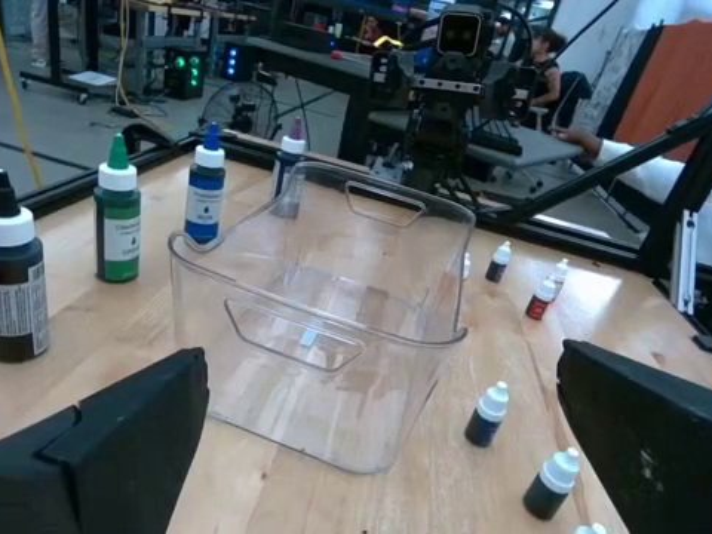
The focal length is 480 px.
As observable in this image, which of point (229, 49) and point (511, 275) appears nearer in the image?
point (511, 275)

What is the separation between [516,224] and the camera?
2.398 ft

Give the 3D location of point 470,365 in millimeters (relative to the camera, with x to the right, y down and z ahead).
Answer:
(94, 82, 401)

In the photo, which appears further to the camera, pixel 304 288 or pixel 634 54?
pixel 634 54

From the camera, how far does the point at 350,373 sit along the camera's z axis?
249 millimetres

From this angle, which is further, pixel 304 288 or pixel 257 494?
pixel 304 288

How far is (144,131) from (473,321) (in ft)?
1.653

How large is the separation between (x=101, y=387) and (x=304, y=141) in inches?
14.03

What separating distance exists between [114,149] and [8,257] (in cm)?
13.0

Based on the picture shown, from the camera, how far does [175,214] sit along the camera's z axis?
51.8cm

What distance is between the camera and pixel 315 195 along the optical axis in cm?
45.1

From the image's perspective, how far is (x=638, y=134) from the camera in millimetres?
3500

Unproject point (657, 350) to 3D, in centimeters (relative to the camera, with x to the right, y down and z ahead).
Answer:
(31.6, 8.8, 51.4)

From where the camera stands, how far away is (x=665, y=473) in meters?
0.077

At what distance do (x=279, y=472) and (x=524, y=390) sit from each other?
0.693ft

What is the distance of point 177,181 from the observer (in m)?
0.602

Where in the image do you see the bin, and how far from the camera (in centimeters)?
(331, 334), 23.6 centimeters

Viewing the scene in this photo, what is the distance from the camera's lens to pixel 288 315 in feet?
0.768
